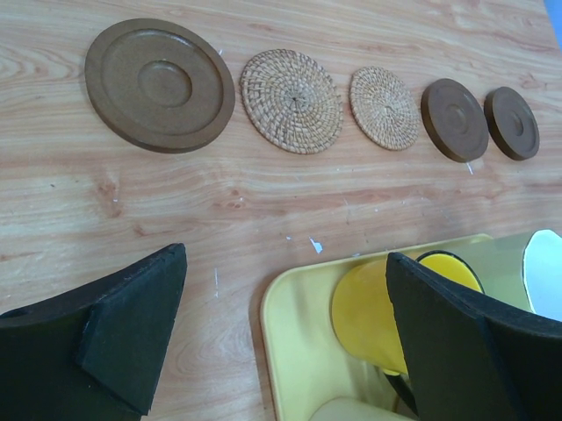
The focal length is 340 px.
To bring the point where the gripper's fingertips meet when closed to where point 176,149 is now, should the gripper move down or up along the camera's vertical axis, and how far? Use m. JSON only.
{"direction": "up", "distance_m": 0.066}

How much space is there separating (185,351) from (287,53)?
0.276 metres

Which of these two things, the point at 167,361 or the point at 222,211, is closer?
the point at 167,361

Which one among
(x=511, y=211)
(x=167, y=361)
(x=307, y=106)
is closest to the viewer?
(x=167, y=361)

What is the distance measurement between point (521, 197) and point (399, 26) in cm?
28.0

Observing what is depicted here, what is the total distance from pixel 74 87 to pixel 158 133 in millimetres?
66

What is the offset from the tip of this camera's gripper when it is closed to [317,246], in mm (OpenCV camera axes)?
(28, 10, 150)

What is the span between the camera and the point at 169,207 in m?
0.251

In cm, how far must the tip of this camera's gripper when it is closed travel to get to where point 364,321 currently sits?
12.7

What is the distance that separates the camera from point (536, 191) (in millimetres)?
483

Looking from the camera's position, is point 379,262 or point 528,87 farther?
point 528,87

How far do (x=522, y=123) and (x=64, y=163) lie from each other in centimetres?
56.5

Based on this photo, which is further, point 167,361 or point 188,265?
point 188,265

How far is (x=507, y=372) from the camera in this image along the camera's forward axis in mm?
67

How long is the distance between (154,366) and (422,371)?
3.48 inches

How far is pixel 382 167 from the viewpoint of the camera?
35.7 cm

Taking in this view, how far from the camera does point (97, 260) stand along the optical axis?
0.222m

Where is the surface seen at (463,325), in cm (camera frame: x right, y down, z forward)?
(4.3, 2.8, 8.3)

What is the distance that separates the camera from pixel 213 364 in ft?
0.785

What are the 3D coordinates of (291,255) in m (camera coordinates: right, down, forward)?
(0.005, 0.035, 0.286)

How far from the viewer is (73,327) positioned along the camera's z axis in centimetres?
7.2

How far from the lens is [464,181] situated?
41.4cm

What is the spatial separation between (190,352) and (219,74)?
0.217 meters

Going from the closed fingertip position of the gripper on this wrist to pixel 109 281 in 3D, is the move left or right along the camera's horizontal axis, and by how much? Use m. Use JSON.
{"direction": "left", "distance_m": 0.051}

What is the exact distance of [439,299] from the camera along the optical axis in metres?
0.096

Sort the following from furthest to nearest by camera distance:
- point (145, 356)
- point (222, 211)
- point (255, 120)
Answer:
point (255, 120), point (222, 211), point (145, 356)

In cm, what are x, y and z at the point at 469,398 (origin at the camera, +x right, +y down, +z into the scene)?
(4.3, 4.4, 8.0)
